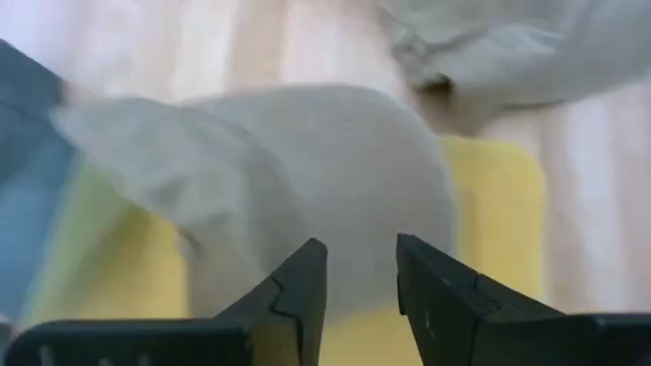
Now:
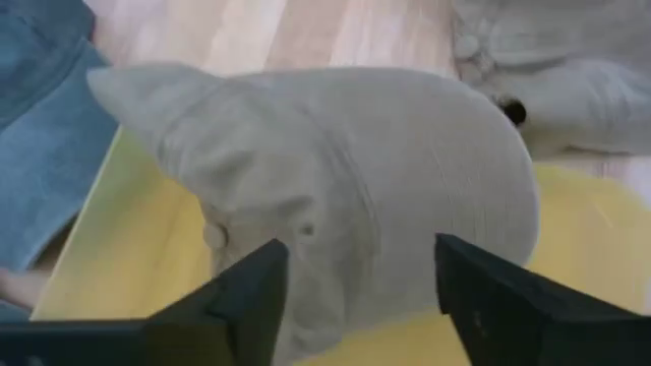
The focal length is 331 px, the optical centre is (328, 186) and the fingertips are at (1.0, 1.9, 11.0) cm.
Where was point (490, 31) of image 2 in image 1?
[415, 17]
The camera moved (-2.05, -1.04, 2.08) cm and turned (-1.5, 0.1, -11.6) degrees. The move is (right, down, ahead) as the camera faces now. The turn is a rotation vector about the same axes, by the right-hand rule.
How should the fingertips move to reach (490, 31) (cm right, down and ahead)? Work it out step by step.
In image 1: (415, 17)
Lens distortion: small
With the camera's turn undone = (415, 17) rotated by (1.5, -0.1, 11.6) degrees = (449, 27)
Shift in x = 449 - 490 = -41 px
Pixels from centre = 449 - 328 = 121 px
Depth = (focal length · move right - pixels from centre · move ahead) / shift = (331 · (-2.05) - 121 · 2.08) / (-41) = (-678.55 - 251.68) / (-41) = -930.23 / (-41) = 22.7 cm
Right of the camera ≈ 11.3 cm
Down from the camera ≈ -10.8 cm
From the fingertips = (right, down, depth) - fingertips = (11.3, -10.8, 22.7) - (1.0, 1.9, 11.0) = (10.3, -12.7, 11.7) cm
Between the fingers? no
